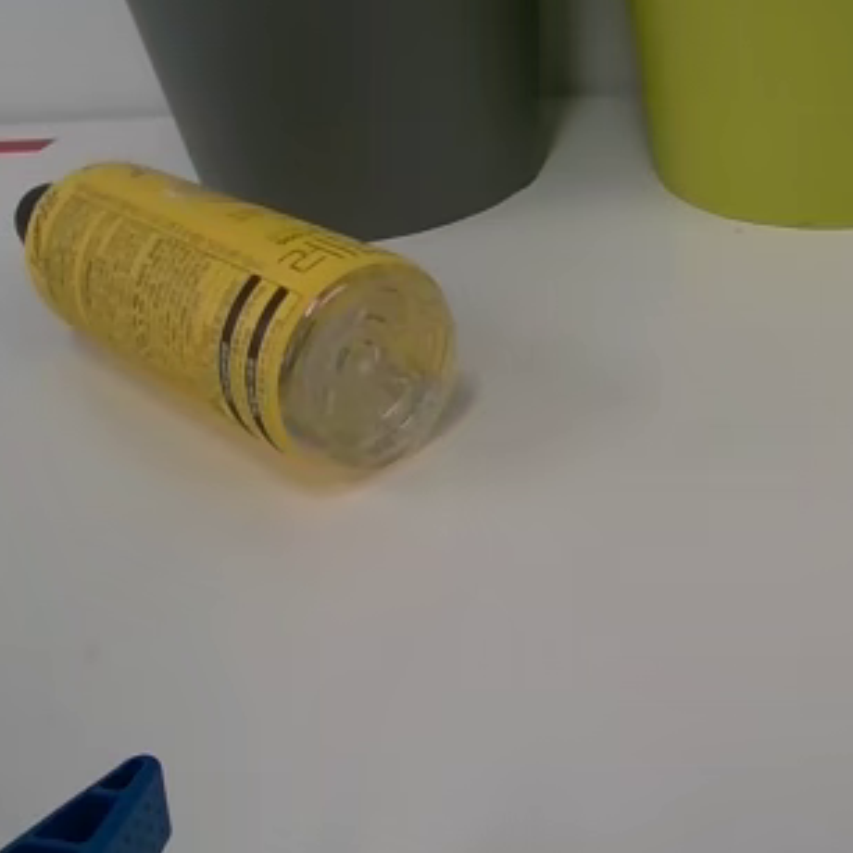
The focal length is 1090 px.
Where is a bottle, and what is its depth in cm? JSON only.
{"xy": [282, 332], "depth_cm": 27.7}
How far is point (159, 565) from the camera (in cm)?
29.3
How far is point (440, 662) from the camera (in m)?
0.25
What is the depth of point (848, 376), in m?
0.33
